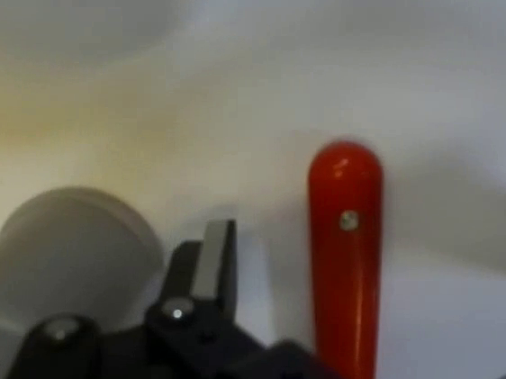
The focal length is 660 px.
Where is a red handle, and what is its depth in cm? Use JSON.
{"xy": [347, 264], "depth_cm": 16.2}
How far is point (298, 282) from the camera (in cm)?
17.7
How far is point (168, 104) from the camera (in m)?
0.165
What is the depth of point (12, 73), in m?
0.166
